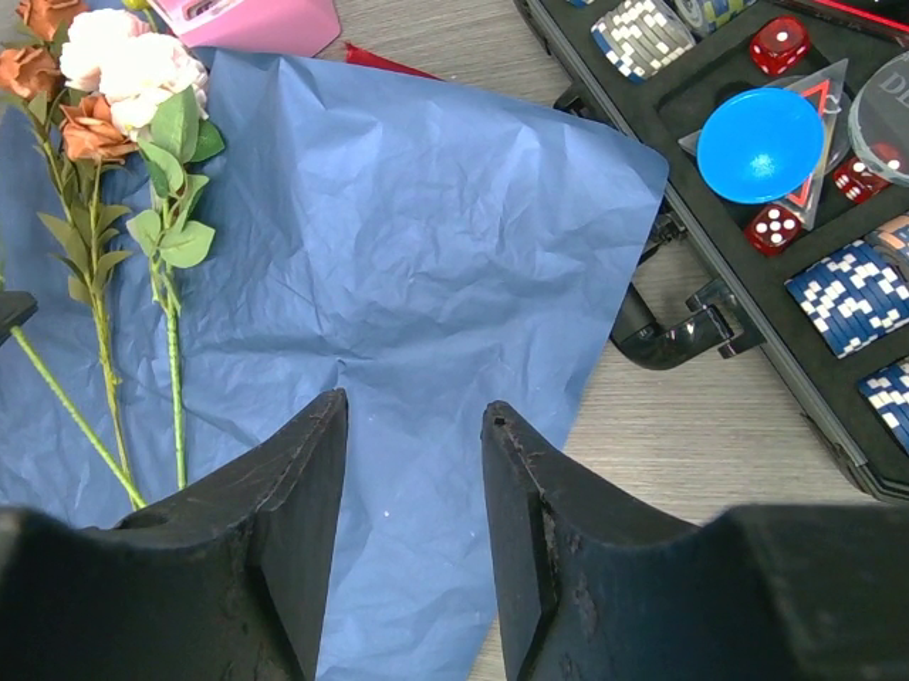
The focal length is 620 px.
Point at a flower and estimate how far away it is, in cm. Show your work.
Pixel: (95, 142)
Edge pixels: (99, 95), (99, 161)
Apparent span = 161 - 95 = 66 px
Real span ≈ 4.4 cm
Distance from the camera = focal length * real span / apparent span = 620 * 4.4 / 66 = 41.3 cm
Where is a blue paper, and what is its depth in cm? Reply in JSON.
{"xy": [431, 209], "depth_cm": 33.1}
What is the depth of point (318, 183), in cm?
35.2
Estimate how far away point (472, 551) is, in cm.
36.1
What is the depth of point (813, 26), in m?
0.268
